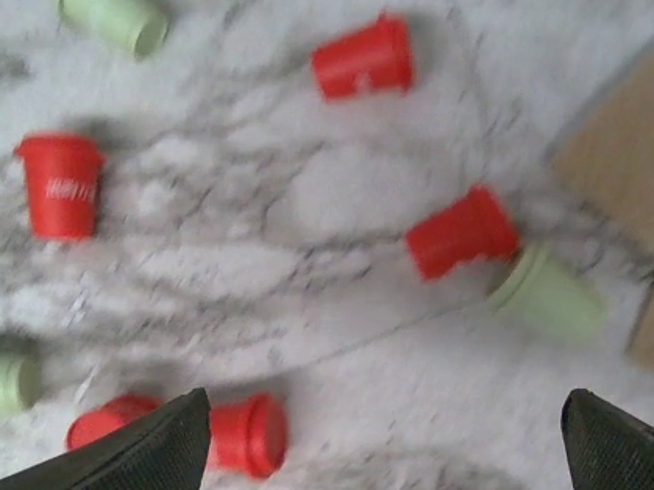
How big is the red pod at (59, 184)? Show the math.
Real size ≈ 4.5 cm
Opposite edges: (59, 133), (59, 239)
Apparent size = 239 − 133 = 106 px
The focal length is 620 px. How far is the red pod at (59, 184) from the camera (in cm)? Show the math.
Distance from the camera = focal length × real size / apparent size = 620 × 4.5 / 106 = 26.3 cm
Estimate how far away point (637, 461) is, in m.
0.106
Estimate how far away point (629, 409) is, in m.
0.272
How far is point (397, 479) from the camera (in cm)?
27.1
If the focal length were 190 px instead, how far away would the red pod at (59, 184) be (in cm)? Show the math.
Distance from the camera = focal length × real size / apparent size = 190 × 4.5 / 106 = 8.1 cm
